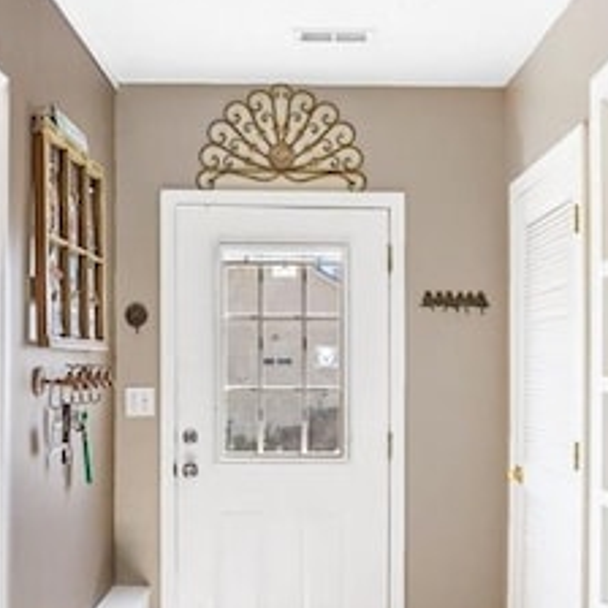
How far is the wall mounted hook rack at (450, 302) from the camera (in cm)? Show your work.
Opposite edges: (419, 302), (490, 302)
Actual size ≈ 28.4 cm
Size in the image = 490 − 419 = 71 px
Focal length ≈ 970 px
Depth = focal length × actual size ÷ size in the image = 970 × 28.4 ÷ 71 = 388.0 cm
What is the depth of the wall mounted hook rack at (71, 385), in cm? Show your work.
Opposite edges: (30, 386), (113, 381)
Actual size ≈ 26.6 cm
Size in the image = √((113 − 30)² + (386 − 381)²) = 83 px
Depth = focal length × actual size ÷ size in the image = 970 × 26.6 ÷ 83 = 310.9 cm
